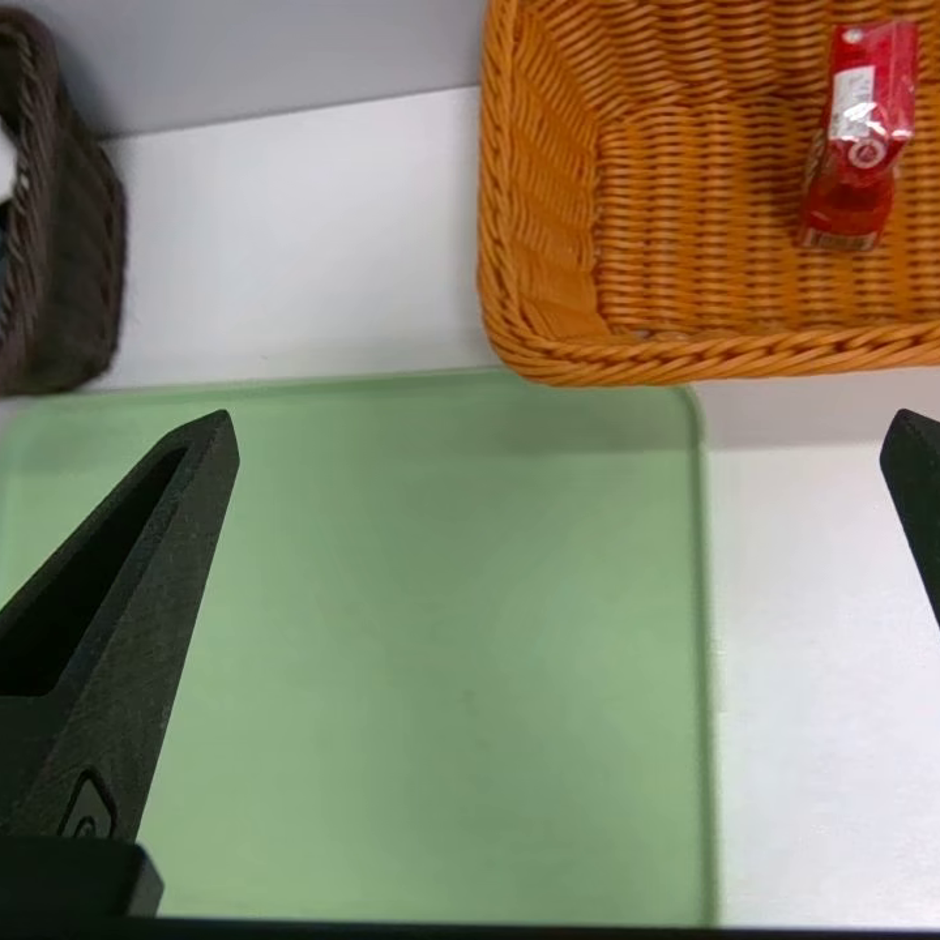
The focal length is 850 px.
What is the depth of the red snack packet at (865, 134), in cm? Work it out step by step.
Actual span ≈ 2.9 cm
Endpoints: (825, 126), (908, 144)
Span in the image = √((908 − 825)² + (144 − 126)²) = 85 px
Distance = focal length × actual span / span in the image = 850 × 2.9 / 85 = 29.0 cm
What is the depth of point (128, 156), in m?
0.506
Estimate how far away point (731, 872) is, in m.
0.348
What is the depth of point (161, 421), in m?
0.457
